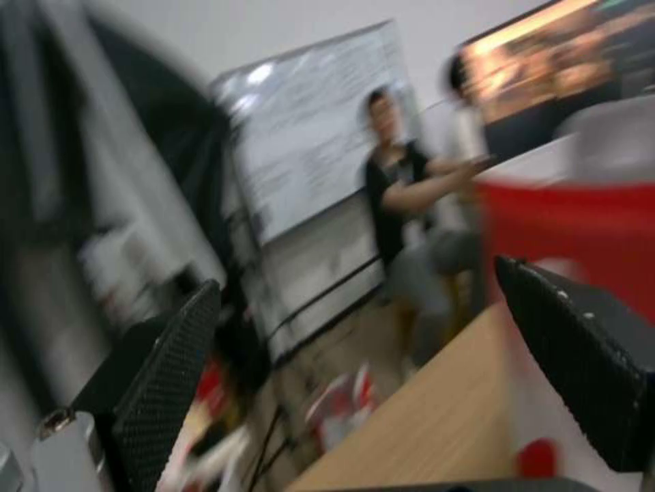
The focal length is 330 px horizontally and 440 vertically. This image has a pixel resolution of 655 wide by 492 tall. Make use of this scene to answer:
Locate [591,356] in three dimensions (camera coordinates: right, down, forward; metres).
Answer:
(0.063, 0.019, 0.078)

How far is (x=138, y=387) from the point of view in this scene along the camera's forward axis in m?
0.074

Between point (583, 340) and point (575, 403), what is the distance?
0.014 meters

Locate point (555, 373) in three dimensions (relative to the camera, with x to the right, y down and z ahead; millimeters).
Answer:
(64, 26, 92)

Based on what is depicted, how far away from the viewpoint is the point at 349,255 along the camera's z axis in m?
2.879

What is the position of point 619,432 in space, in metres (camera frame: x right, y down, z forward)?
(0.064, 0.030, 0.072)

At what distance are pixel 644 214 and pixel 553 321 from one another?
5.87 inches

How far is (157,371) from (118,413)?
1.3 cm

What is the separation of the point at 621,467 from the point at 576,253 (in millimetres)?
187

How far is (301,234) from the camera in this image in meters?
2.677

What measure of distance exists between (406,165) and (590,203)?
1.598m

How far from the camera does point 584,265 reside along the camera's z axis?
221 mm

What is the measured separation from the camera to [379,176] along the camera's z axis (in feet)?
5.647

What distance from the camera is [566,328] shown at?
3.37 inches

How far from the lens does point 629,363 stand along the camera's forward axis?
6.9 cm

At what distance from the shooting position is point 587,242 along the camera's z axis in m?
0.215

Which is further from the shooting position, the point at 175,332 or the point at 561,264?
the point at 561,264

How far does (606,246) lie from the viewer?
8.07 inches

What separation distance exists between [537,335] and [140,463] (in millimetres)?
109

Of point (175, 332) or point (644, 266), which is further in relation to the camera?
point (644, 266)
